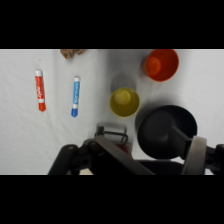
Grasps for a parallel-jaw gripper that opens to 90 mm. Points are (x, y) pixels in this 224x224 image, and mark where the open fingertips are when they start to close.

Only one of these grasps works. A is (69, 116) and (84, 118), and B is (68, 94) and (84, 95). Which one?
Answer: B

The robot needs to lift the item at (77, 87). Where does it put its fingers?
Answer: [[70, 96], [82, 98]]

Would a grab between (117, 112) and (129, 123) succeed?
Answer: No

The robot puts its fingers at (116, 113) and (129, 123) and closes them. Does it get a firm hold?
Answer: No

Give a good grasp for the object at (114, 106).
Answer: [[114, 115], [140, 96]]

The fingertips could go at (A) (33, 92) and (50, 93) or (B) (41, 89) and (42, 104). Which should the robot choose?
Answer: A

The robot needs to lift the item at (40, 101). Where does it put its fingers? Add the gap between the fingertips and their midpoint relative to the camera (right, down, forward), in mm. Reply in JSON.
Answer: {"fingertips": [[35, 91], [47, 91]], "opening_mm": 37, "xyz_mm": [-215, -67, 367]}

